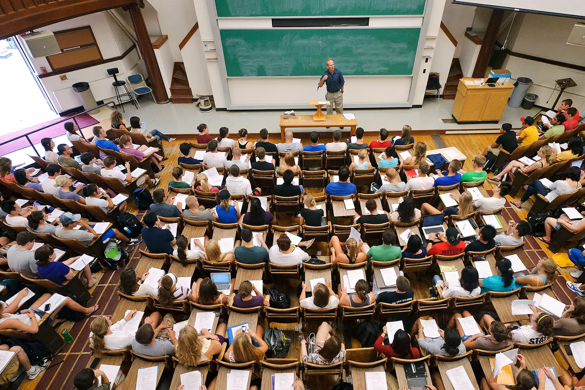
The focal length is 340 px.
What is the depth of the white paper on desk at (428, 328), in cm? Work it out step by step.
Endpoints: (419, 318), (440, 336)
Physical size ≈ 34.3 cm
Size in pixels = √((440 - 419)² + (336 - 318)²) = 28 px
Depth = focal length · physical size / size in pixels = 340 · 34.3 / 28 = 416.5 cm
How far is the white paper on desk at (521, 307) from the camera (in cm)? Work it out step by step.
Endpoints: (510, 304), (535, 304)
Physical size ≈ 30.6 cm
Size in pixels = 535 - 510 = 25 px
Depth = focal length · physical size / size in pixels = 340 · 30.6 / 25 = 416.2 cm
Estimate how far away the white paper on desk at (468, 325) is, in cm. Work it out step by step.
Endpoints: (457, 318), (481, 332)
Physical size ≈ 35.4 cm
Size in pixels = √((481 - 457)² + (332 - 318)²) = 28 px
Depth = focal length · physical size / size in pixels = 340 · 35.4 / 28 = 429.9 cm
